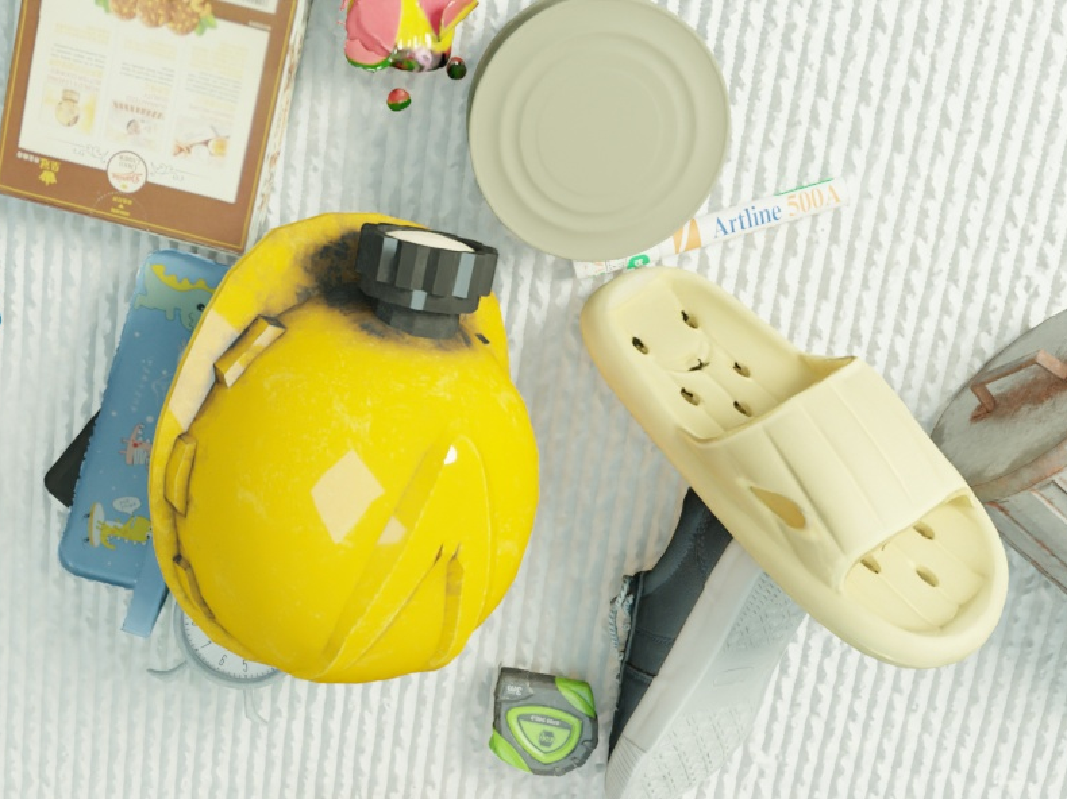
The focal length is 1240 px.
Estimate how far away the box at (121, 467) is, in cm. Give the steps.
Edge pixels: (193, 256), (124, 631)
True size across the line of sight ~ 21.1 cm
Size in the image = sqrt((193 - 124)**2 + (631 - 256)**2) = 381 px
Depth = focal length * true size / size in the image = 1240 * 21.1 / 381 = 68.7 cm
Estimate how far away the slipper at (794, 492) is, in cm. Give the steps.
Edge pixels: (643, 266), (969, 654)
True size across the line of sight ~ 24.3 cm
Size in the image = sqrt((969 - 643)**2 + (654 - 266)**2) = 507 px
Depth = focal length * true size / size in the image = 1240 * 24.3 / 507 = 59.4 cm
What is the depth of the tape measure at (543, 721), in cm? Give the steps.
Edge pixels: (492, 722), (597, 722)
True size across the line of sight ~ 6.2 cm
Size in the image = 597 - 492 = 105 px
Depth = focal length * true size / size in the image = 1240 * 6.2 / 105 = 73.2 cm
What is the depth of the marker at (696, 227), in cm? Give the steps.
Edge pixels: (574, 269), (847, 187)
True size across the line of sight ~ 15.3 cm
Size in the image = sqrt((847 - 574)**2 + (269 - 187)**2) = 285 px
Depth = focal length * true size / size in the image = 1240 * 15.3 / 285 = 66.6 cm
